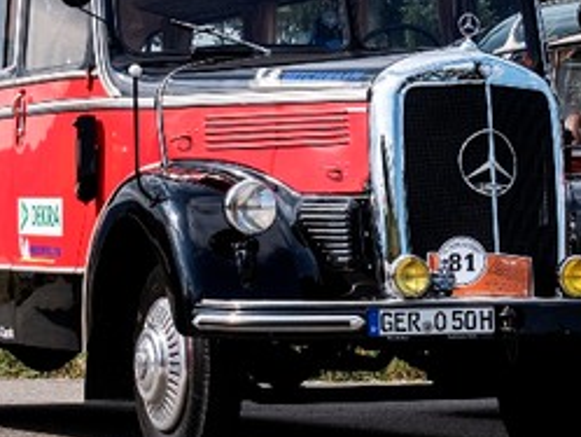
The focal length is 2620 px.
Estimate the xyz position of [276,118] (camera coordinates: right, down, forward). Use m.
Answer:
(-0.06, -0.45, 11.76)

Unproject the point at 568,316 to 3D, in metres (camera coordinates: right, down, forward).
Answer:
(1.21, 0.43, 11.45)

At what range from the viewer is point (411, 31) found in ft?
41.9

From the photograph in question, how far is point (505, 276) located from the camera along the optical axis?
37.7ft

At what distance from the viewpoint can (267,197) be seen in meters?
11.3

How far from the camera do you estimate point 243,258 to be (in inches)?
441

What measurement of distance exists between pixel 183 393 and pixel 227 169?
1.00m

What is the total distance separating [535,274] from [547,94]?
821 millimetres

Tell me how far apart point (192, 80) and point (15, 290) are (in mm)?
2037

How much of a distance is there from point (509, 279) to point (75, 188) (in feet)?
7.85

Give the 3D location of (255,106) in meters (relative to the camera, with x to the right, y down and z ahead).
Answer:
(-0.16, -0.50, 11.84)

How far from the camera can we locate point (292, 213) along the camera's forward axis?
11416 millimetres

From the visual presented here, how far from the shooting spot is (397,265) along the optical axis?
11.2 metres

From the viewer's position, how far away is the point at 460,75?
453 inches

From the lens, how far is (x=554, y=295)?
11759 mm

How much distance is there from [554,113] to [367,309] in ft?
4.81

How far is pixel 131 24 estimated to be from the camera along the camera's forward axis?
1258cm

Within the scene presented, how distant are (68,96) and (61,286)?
93cm
